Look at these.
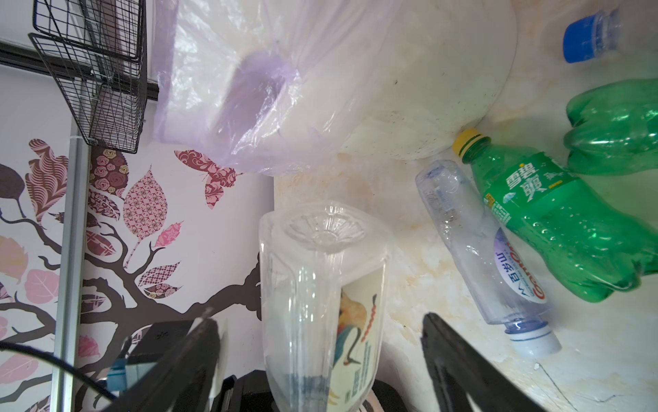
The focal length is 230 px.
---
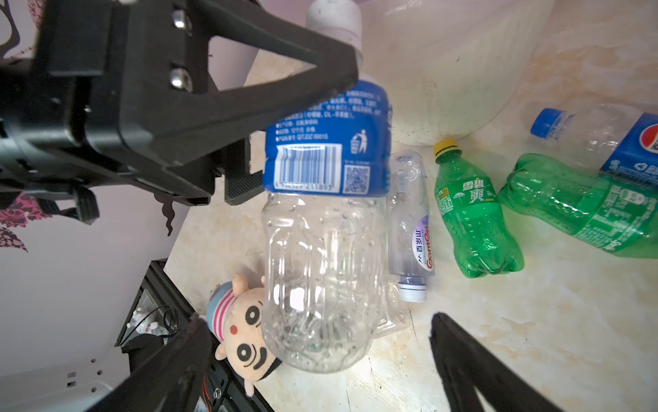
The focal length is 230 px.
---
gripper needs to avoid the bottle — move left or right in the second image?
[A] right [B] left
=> B
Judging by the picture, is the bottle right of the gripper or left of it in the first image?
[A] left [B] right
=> B
